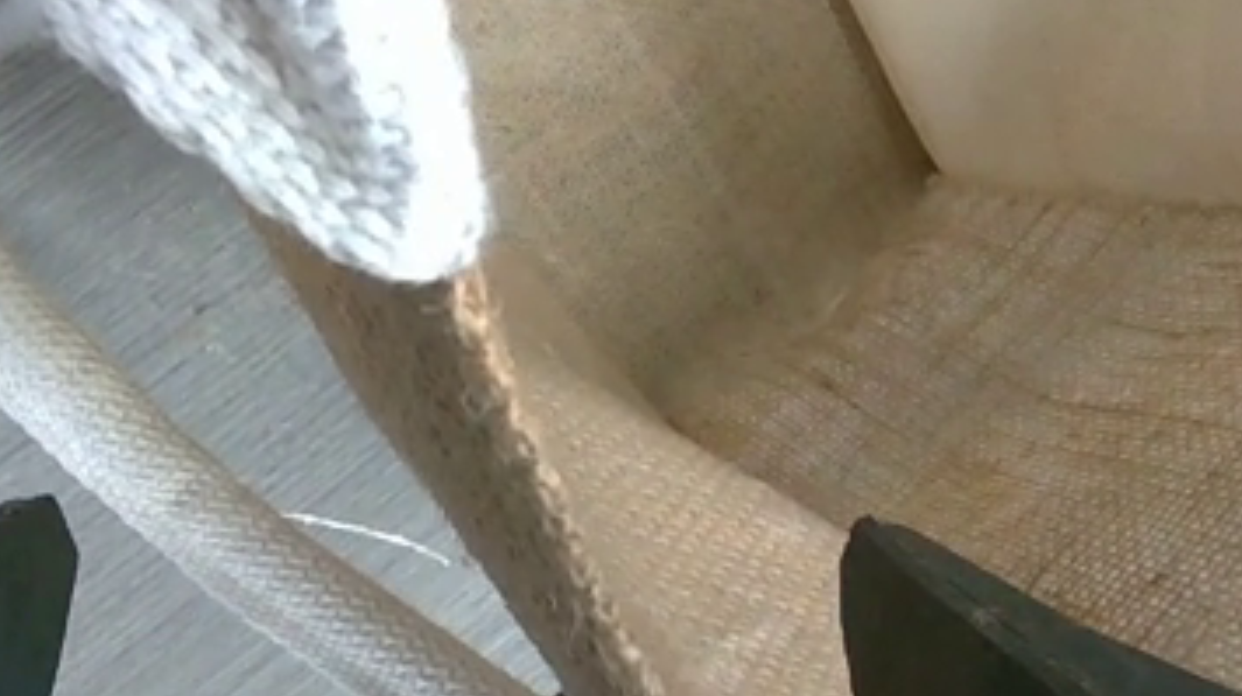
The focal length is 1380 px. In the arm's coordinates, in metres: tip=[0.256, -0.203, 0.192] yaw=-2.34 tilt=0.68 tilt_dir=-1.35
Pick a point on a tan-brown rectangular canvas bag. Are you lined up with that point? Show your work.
Tan-brown rectangular canvas bag: at (1037, 341)
Where the gripper would land if lowered vertically: (451, 537)
Offset right in the picture ~ 0.190 m
Offset up in the picture ~ -0.026 m, after correcting for the viewing angle (in raw pixels, the point is above the landing spot)
Picture right, in the arm's axes = (cos(yaw), sin(yaw)) = (cos(-2.34), sin(-2.34)) = (-0.696, -0.718)
Picture up, in the arm's axes = (-sin(yaw), cos(yaw)) = (0.718, -0.696)
Move = offset right * picture right + offset up * picture up = 0.190 * (-0.696, -0.718) + (-0.026) * (0.718, -0.696) = (-0.151, -0.118) m
New position = tip + move = (0.256, -0.203) + (-0.151, -0.118) = (0.105, -0.321) m
Length of the move = sqrt((-0.151)**2 + (-0.118)**2) = 0.192 m
Lined up (within 0.02 m)? 0.192 >= 0.02, so no
